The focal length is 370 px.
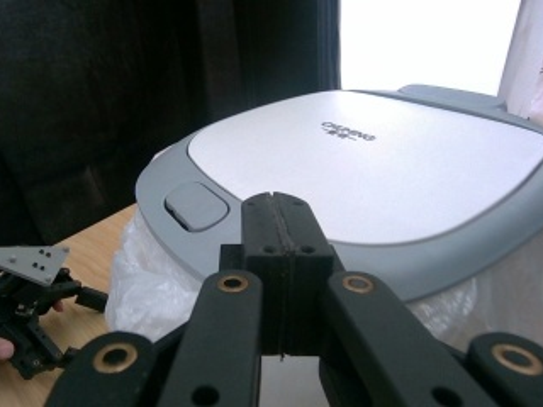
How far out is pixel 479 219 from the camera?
13.8cm

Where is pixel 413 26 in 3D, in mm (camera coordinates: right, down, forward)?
(580, -732, 1565)

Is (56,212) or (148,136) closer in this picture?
(56,212)

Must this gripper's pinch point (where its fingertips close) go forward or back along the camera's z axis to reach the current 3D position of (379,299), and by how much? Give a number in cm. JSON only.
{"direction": "back", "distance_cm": 4.4}

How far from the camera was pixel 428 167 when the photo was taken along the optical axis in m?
0.170

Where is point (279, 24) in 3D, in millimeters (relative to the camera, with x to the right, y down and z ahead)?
(29, -728, 1502)

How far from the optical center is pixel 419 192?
15.2 centimetres

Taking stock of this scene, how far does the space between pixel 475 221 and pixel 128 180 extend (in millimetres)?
1431

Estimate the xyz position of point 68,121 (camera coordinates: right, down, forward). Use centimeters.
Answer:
(-67.4, -27.4, 117.0)

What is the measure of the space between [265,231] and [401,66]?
1786 mm

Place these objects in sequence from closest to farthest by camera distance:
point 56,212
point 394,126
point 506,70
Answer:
point 394,126 → point 56,212 → point 506,70

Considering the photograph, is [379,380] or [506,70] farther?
[506,70]

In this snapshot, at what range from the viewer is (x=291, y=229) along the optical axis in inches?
3.57

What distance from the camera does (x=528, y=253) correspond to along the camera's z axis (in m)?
0.147

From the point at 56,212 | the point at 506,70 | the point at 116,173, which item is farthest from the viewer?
the point at 506,70

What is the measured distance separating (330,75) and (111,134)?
950 mm

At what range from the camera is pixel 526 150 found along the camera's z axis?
179mm

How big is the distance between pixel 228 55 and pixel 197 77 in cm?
16.1

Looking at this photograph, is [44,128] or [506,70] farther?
[506,70]

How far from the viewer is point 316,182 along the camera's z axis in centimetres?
16.6

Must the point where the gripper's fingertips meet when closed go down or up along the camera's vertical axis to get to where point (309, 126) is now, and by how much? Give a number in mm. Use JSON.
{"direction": "up", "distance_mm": 53}

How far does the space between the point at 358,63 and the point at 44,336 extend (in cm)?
172.7

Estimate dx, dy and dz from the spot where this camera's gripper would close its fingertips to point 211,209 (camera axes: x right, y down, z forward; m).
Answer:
(-0.025, -0.004, 0.043)

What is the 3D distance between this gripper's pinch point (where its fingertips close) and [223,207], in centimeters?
4.8

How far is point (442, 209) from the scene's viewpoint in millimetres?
143

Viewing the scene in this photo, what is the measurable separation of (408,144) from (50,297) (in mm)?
393

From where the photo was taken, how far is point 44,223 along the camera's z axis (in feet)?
4.021
